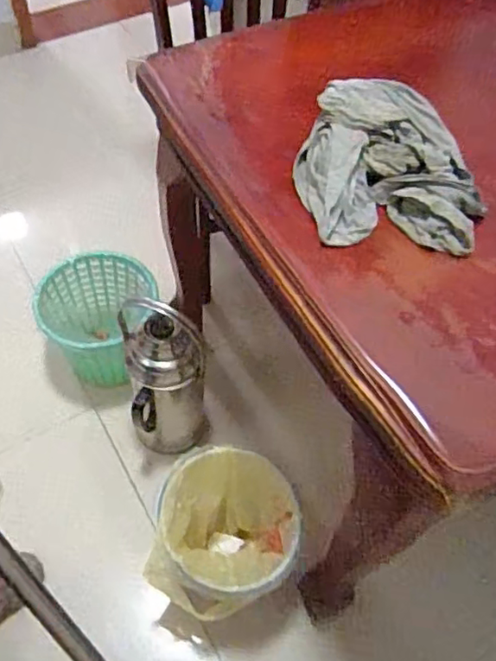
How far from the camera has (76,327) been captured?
141.8cm

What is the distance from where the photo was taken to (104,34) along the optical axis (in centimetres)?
223.5

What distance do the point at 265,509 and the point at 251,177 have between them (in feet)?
2.094

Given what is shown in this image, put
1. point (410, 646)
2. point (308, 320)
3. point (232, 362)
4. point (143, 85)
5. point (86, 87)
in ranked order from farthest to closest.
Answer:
1. point (86, 87)
2. point (232, 362)
3. point (410, 646)
4. point (143, 85)
5. point (308, 320)

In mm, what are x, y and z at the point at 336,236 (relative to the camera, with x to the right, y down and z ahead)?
(96, -108, 665)

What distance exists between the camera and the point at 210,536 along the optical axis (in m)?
1.199

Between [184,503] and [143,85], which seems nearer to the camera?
[143,85]

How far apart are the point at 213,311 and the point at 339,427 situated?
0.432 metres

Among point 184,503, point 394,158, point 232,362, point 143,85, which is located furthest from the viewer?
point 232,362

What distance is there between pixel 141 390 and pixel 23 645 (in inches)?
22.74

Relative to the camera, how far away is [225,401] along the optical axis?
1.461 m

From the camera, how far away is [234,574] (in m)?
0.968

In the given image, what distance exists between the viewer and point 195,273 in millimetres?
1560

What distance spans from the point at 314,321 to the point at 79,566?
84.8cm

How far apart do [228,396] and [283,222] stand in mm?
820

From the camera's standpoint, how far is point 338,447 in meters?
1.313

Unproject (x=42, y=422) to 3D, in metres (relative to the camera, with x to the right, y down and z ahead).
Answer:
(-0.488, 0.212, 1.362)

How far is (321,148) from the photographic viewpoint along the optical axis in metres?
0.727

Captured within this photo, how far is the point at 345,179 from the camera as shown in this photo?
0.680 m

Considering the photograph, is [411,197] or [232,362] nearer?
[411,197]

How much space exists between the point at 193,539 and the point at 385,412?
0.652 m

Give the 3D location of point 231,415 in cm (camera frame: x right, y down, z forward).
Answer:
(-4.7, 19.8, 144.1)

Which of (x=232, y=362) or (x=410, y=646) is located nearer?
(x=410, y=646)
